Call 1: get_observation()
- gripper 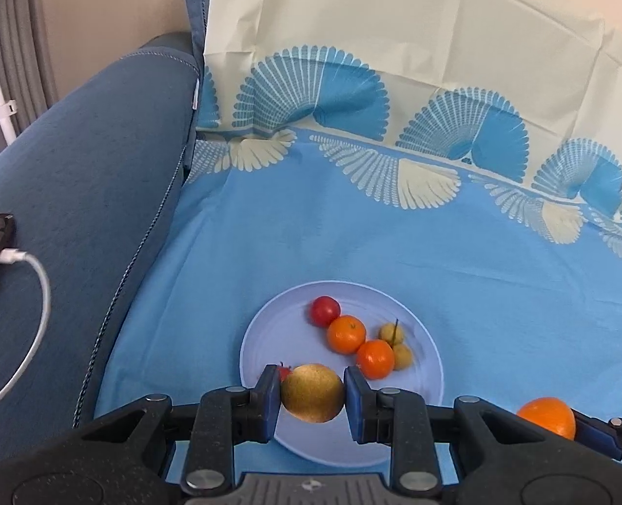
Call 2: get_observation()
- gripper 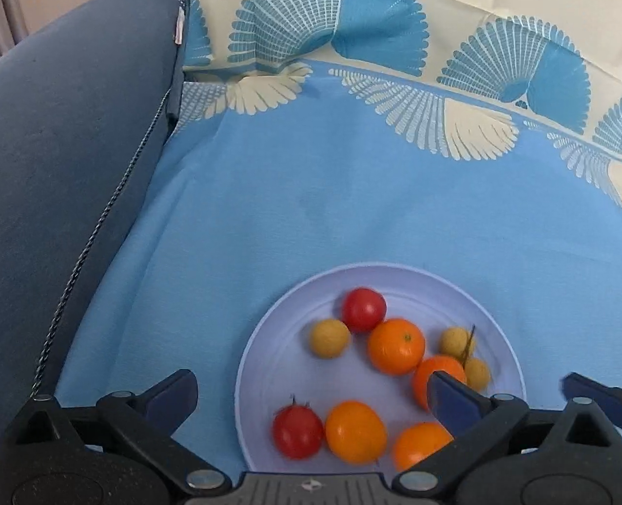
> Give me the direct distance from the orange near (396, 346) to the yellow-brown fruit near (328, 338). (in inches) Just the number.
1.7
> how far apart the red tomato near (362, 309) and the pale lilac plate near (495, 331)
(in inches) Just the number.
4.0
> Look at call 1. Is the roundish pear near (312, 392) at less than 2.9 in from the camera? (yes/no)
No.
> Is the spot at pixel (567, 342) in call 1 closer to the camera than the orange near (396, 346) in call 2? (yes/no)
No.
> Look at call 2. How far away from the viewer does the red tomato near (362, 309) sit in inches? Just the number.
9.3
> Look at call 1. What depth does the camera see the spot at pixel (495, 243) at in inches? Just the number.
19.7
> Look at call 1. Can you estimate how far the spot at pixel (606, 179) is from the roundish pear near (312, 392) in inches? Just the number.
31.8
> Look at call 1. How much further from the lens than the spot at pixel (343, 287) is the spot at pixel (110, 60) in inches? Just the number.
11.3
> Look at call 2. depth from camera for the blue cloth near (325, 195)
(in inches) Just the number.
12.8
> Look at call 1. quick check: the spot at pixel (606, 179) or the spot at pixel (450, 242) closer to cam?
spot at pixel (450, 242)
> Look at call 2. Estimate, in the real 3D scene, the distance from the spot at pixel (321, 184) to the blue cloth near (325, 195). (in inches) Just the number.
0.5
